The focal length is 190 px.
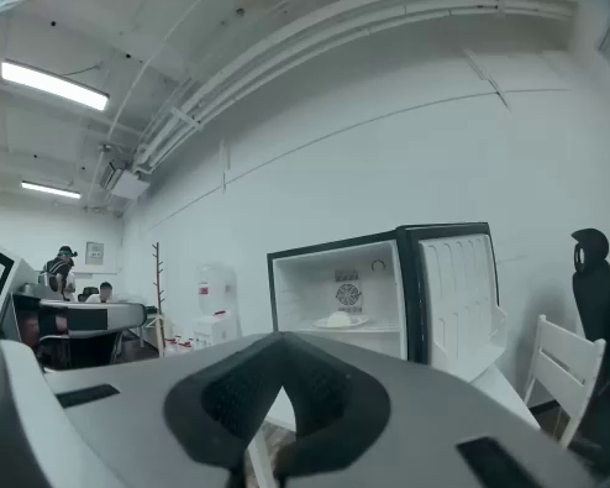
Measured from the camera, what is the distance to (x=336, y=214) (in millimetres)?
1205

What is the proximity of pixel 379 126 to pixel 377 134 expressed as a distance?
0.212 feet

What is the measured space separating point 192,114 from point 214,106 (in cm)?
29.2

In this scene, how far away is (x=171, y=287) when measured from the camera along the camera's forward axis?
1990mm

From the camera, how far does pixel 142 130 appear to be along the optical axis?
1950mm

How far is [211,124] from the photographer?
2026mm

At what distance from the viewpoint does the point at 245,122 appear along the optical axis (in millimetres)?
1739

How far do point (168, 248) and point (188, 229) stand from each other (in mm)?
538

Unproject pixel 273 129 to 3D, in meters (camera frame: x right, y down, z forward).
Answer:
(-0.276, -1.070, 1.549)

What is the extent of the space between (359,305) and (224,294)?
1228mm

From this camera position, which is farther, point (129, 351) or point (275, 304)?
point (129, 351)

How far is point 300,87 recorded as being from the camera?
1471 mm

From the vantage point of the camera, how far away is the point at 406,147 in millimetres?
1041

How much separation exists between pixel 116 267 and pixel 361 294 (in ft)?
17.09

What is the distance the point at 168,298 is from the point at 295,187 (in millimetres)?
2129

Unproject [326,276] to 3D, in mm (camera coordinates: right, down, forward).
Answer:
(85, 126, 728)

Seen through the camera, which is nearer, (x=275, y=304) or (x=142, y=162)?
(x=275, y=304)

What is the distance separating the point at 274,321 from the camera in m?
0.57

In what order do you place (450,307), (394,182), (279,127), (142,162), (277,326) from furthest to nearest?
(142,162) > (279,127) > (394,182) > (277,326) > (450,307)

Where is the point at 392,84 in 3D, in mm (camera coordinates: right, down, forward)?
(688, -1193, 1101)

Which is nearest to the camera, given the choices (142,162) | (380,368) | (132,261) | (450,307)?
(380,368)

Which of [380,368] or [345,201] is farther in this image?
[345,201]

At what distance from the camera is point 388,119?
43.51 inches
